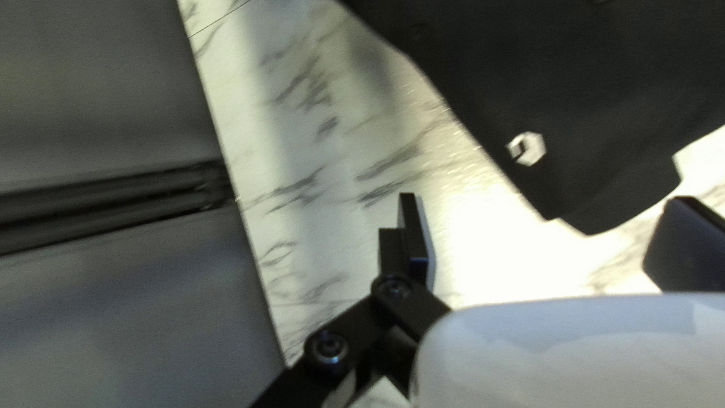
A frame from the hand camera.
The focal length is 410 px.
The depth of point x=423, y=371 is 7.0 cm.
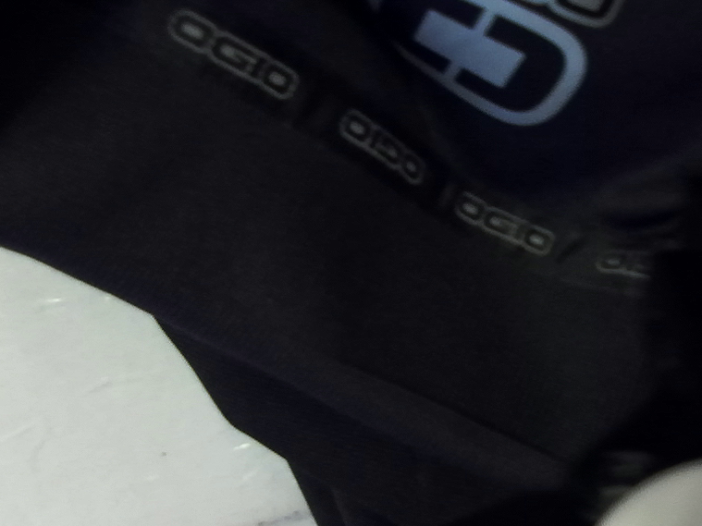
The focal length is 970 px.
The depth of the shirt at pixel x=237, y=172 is 15.6 cm.
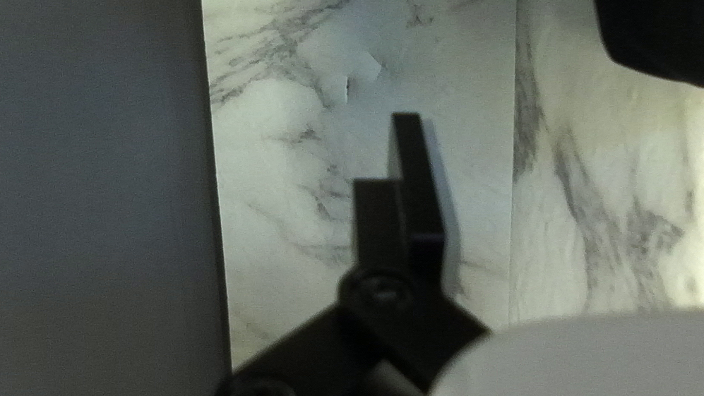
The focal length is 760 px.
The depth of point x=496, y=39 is 26.4 cm.
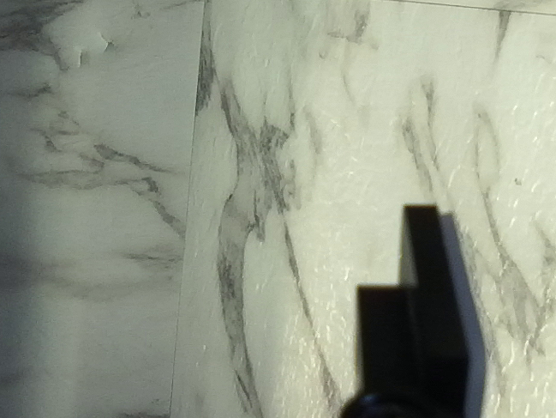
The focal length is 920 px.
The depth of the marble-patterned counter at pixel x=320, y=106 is 56.0 cm.
